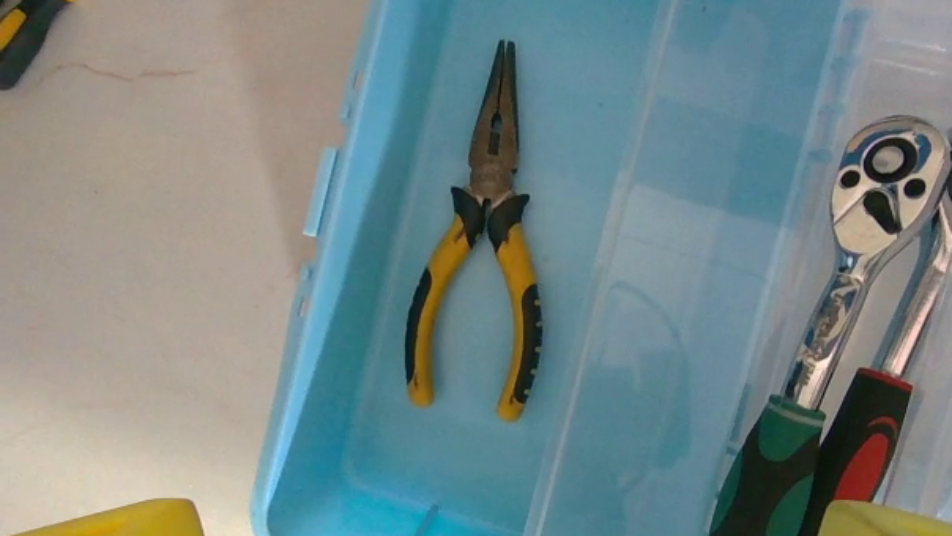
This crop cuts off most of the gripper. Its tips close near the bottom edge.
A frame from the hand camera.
Prompt: Fingers closer to the green-handled ratchet wrench seen at column 812, row 374 or the translucent light-blue plastic case seen at column 339, row 405?
Response: The green-handled ratchet wrench

